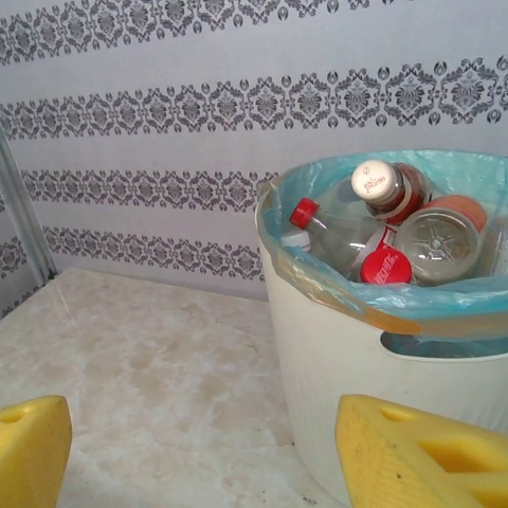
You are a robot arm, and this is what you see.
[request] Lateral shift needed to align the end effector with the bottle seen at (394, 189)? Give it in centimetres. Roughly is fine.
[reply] Right: 15 centimetres
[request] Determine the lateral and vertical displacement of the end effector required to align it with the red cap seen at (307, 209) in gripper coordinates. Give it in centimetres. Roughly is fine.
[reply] Right: 11 centimetres, down: 6 centimetres
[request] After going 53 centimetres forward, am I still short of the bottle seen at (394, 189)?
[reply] Nope
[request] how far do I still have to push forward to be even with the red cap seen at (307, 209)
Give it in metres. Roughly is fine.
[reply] Roughly 0.32 metres
